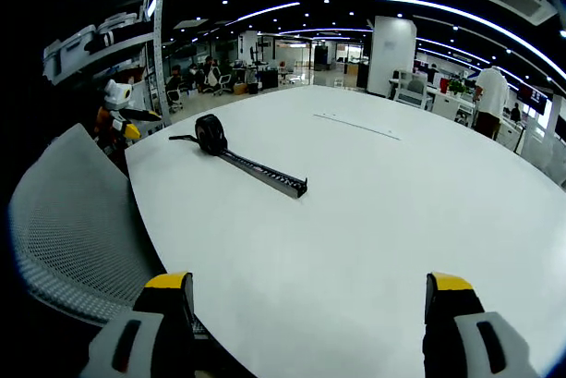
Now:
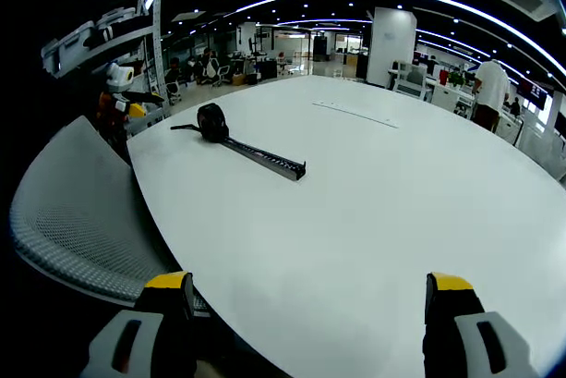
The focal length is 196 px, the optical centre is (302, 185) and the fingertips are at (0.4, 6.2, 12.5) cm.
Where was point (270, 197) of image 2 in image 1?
[269, 216]
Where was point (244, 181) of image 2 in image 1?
[242, 198]
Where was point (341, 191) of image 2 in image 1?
[344, 208]
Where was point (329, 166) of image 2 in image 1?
[331, 180]
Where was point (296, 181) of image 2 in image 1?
[297, 199]
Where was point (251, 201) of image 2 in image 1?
[250, 220]
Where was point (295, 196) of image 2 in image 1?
[295, 214]
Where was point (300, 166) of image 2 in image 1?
[301, 183]
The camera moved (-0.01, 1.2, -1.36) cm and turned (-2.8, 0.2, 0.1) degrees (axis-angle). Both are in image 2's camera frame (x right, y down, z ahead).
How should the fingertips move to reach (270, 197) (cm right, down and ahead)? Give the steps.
Match in image 1: (269, 216)
Lens distortion: small
Corrected for the turn = (269, 216) rotated by (2.8, -0.2, -0.1) degrees = (269, 206)
Parallax in y = 206 - 197 = 9 px, too small to triangulate
Depth by eye ~ 29.6 cm
Right of the camera ~ -5.0 cm
Down from the camera ~ 1.9 cm
Offset = (right, down, depth) - fingertips = (-5.0, 1.9, 29.6) - (0.4, 6.2, 12.5) = (-5.4, -4.3, 17.1) cm
Between the fingers? no
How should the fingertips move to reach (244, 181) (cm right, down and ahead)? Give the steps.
Match in image 1: (242, 198)
Lens distortion: small
Corrected for the turn = (242, 198) rotated by (2.8, -0.2, -0.1) degrees = (241, 189)
Parallax in y = 189 - 181 = 8 px, too small to triangulate
Depth by eye ~ 32.4 cm
Right of the camera ~ -9.9 cm
Down from the camera ~ -0.6 cm
Offset = (right, down, depth) - fingertips = (-9.9, -0.6, 32.4) - (0.4, 6.2, 12.5) = (-10.3, -6.8, 19.9) cm
Between the fingers? no
